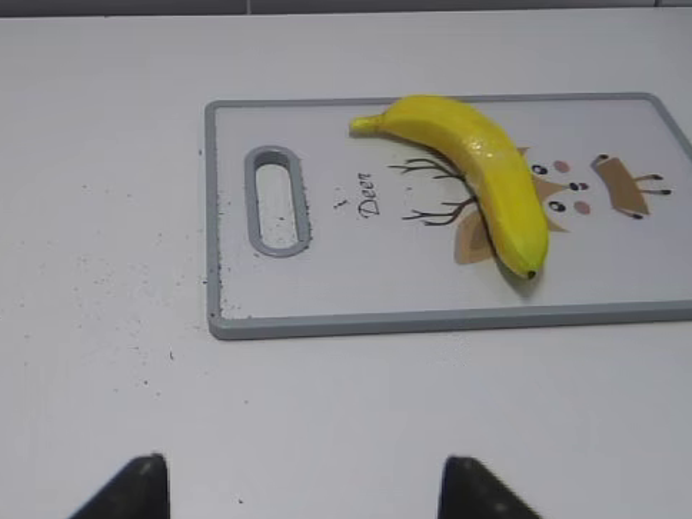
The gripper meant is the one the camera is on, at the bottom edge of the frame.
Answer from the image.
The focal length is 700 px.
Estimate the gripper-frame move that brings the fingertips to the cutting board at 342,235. 1.2 in to the right / 1.4 in down / 13.8 in forward
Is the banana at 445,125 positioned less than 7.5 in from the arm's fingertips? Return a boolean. false
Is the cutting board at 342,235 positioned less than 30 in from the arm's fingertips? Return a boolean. true
